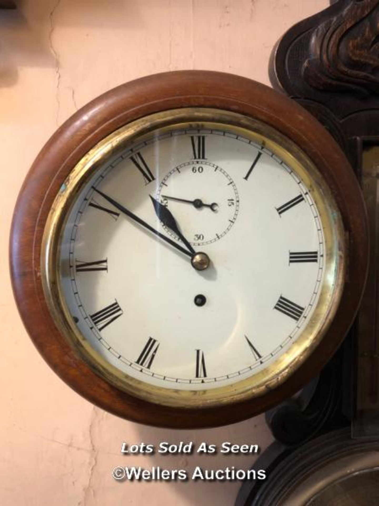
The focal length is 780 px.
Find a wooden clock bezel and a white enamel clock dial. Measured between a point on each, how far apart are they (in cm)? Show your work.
Wooden clock bezel: pixel (106, 124), depth ≈ 63.7 cm
White enamel clock dial: pixel (164, 281), depth ≈ 65.0 cm
Offset across the image ≈ 13.7 cm
Depth offset = 65.0 - 63.7 = 1.3 cm
Distance = sqrt(offset across the image^2 + depth offset^2) = sqrt(13.7^2 + 1.3^2) = 13.8 cm
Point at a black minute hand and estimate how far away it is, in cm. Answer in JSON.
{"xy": [144, 223], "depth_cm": 64.9}
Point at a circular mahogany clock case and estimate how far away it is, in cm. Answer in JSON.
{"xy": [189, 250], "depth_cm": 65.2}
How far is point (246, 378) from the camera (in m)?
0.65
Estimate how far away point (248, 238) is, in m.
0.66
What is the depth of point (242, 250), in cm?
65.6
